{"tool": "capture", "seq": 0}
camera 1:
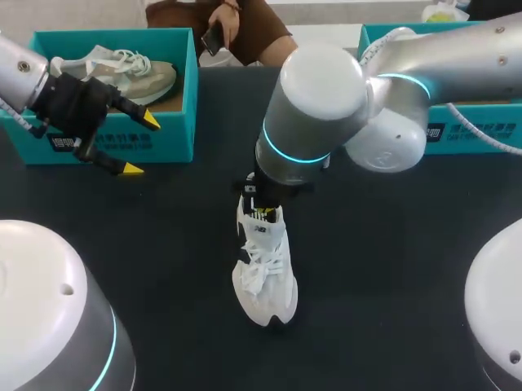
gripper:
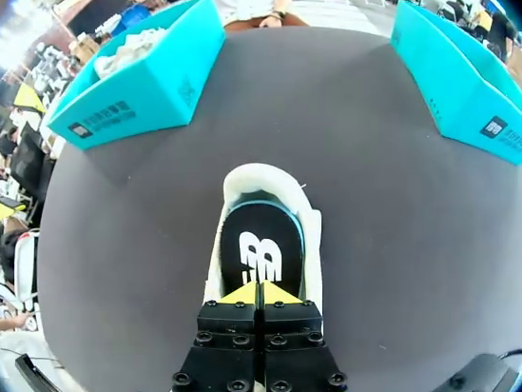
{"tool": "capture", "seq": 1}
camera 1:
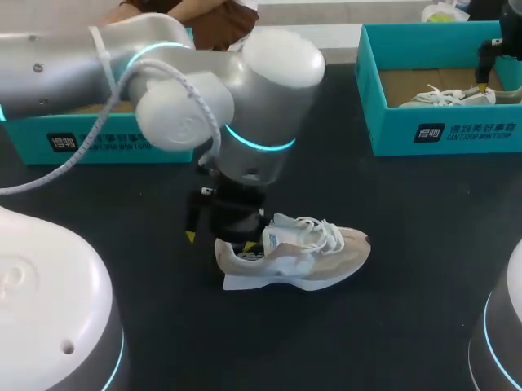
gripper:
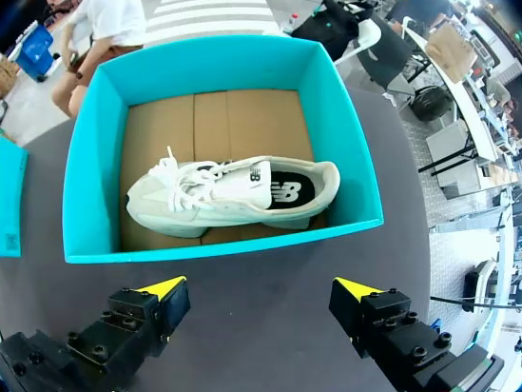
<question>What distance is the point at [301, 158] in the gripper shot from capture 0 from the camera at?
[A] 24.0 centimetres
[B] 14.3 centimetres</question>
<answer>A</answer>
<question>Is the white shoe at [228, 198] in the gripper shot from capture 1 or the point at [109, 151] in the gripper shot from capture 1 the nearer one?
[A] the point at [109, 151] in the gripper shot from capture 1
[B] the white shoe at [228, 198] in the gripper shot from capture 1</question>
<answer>B</answer>
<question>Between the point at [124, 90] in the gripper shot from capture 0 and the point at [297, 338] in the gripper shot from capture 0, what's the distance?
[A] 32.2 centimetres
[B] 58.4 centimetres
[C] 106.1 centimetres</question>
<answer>A</answer>
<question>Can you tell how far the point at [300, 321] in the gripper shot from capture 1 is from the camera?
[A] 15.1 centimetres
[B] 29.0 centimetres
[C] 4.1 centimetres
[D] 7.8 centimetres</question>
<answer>B</answer>
